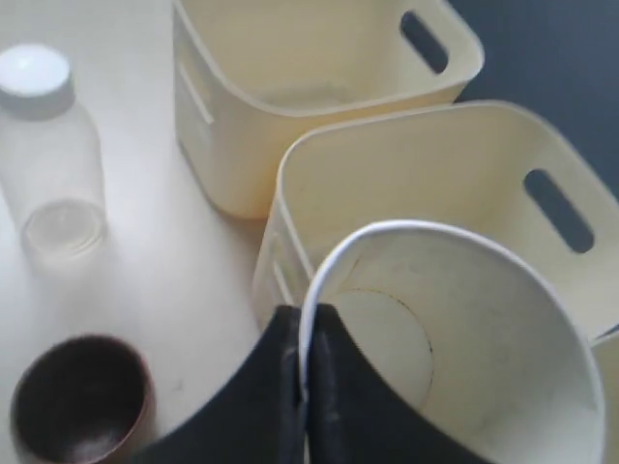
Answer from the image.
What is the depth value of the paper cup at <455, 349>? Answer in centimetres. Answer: 15.3 cm.
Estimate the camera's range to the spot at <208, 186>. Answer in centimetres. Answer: 40.1 cm.
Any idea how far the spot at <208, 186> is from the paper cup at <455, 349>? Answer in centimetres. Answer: 28.8 cm.
